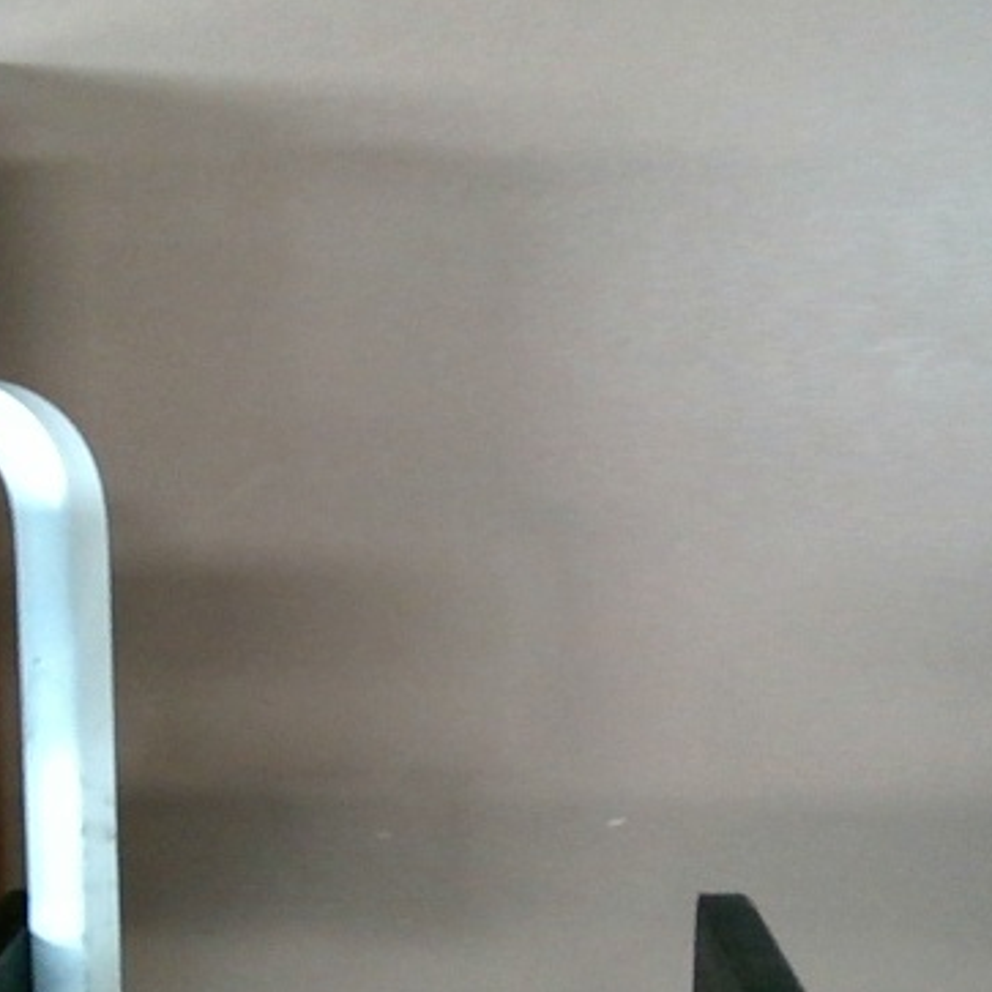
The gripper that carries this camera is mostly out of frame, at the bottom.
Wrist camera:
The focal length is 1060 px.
Q1. On which side, left or right, of the fingers is the white bar handle located at 66,711?
A1. Left.

Q2. What's the image-vertical offset of the white bar handle located at 66,711 from the gripper's line in the wrist camera?
A2. 47 millimeters up.

Q3. Estimate depth: the white bar handle located at 66,711.
A3. 127 millimeters.

